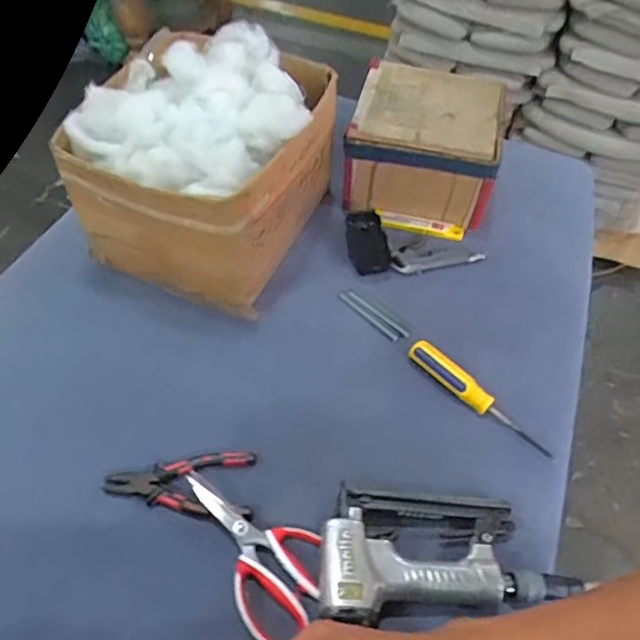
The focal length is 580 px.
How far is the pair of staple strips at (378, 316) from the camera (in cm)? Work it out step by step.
Edges: (346, 291), (405, 338)
Physical span: about 10.0 cm
Span in pixels = sqrt((405 - 346)^2 + (338 - 291)^2) = 75 px
Depth = focal length * physical span / span in pixels = 580 * 10.0 / 75 = 77.3 cm
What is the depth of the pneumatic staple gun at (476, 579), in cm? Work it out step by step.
Edges: (320, 561), (597, 584)
Physical span: about 26.5 cm
Span in pixels = sqrt((597 - 320)^2 + (584 - 561)^2) = 278 px
Depth = focal length * physical span / span in pixels = 580 * 26.5 / 278 = 55.3 cm
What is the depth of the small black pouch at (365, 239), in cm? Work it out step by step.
Edges: (361, 210), (373, 274)
Physical span: about 9.3 cm
Span in pixels = sqrt((373 - 361)^2 + (274 - 210)^2) = 65 px
Depth = focal length * physical span / span in pixels = 580 * 9.3 / 65 = 83.0 cm
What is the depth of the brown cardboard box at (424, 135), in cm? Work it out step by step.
Edges: (344, 134), (501, 163)
Physical span: about 24.2 cm
Span in pixels = sqrt((501 - 344)^2 + (163 - 134)^2) = 160 px
Depth = focal length * physical span / span in pixels = 580 * 24.2 / 160 = 87.7 cm
